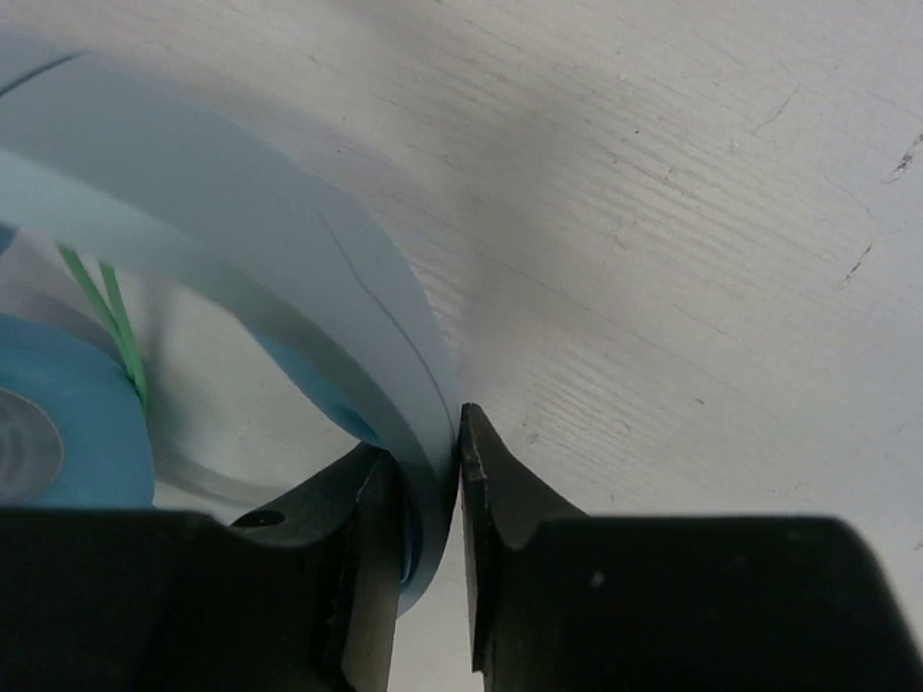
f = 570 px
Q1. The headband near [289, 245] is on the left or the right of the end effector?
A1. left

